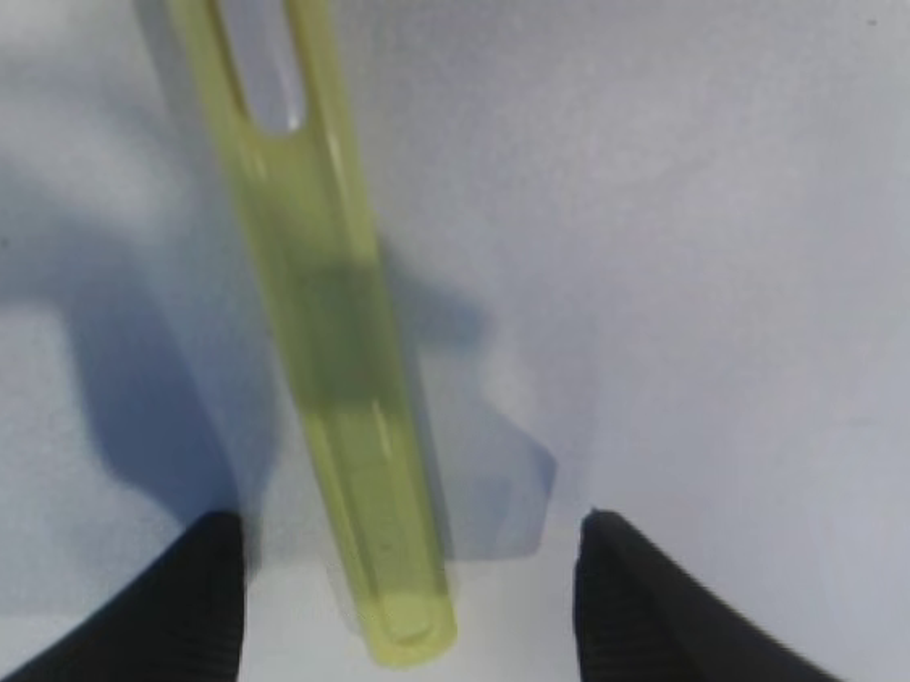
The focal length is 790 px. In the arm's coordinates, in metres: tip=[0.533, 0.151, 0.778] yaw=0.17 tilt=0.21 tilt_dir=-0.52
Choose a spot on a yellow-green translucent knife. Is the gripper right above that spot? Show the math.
Yellow-green translucent knife: at (346, 370)
Spot straight below the gripper: (408, 572)
Offset right in the image ≈ -0.008 m
Offset up in the image ≈ 0.035 m
Image right, in the arm's axes = (cos(yaw), sin(yaw)) = (cos(0.17), sin(0.17)) = (0.986, 0.169)
Image up, in the arm's axes = (-sin(yaw), cos(yaw)) = (-0.169, 0.986)
Move = offset right × image right + offset up × image up = -0.008 × (0.986, 0.169) + 0.035 × (-0.169, 0.986) = (-0.014, 0.033) m
New position = tip + move = (0.533, 0.151) + (-0.014, 0.033) = (0.519, 0.184) m
Length of the move = √((-0.014)² + 0.033²) = 0.036 m
Lined up (within 0.02 m)? 0.036 ≥ 0.02, so no
